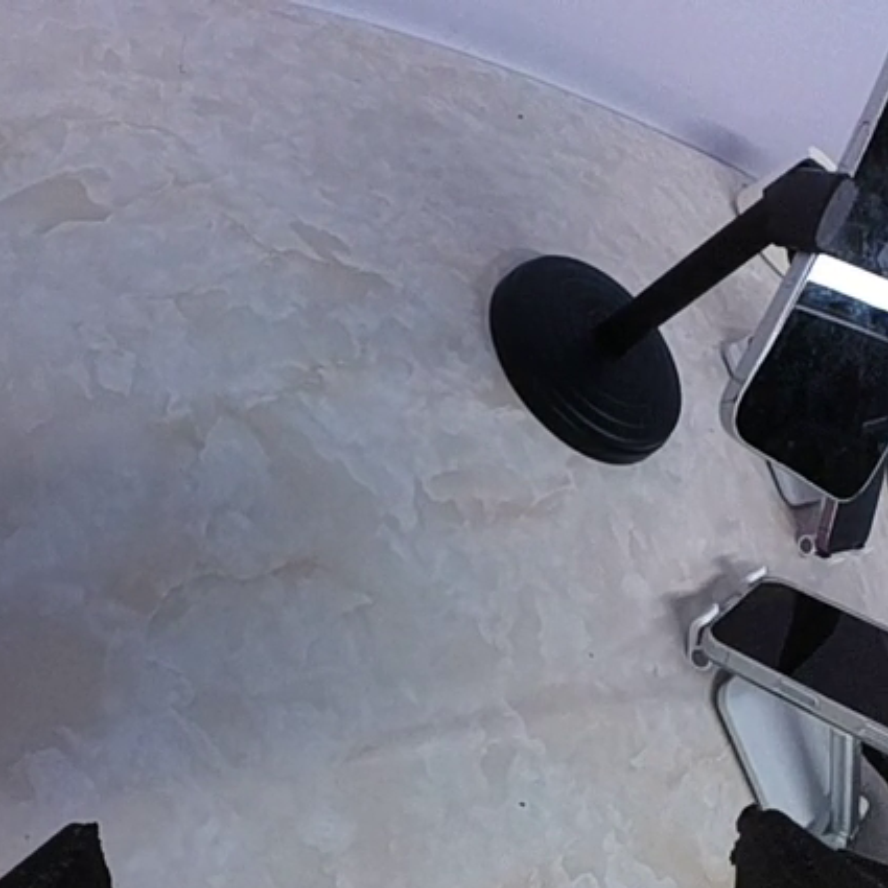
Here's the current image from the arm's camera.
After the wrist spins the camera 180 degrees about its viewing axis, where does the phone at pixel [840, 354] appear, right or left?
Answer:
left
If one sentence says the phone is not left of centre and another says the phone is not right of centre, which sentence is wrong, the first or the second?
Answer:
the second
